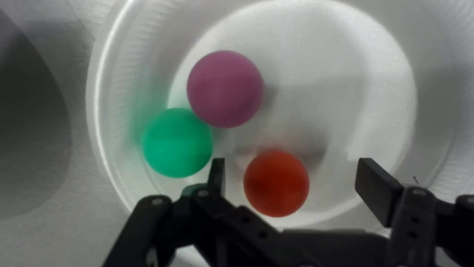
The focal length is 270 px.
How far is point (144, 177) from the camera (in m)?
0.181
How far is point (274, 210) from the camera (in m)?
0.164
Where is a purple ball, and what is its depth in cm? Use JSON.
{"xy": [225, 88], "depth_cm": 13.8}
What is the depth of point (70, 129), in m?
0.180
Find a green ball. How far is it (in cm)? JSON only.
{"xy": [177, 142], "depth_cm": 14.8}
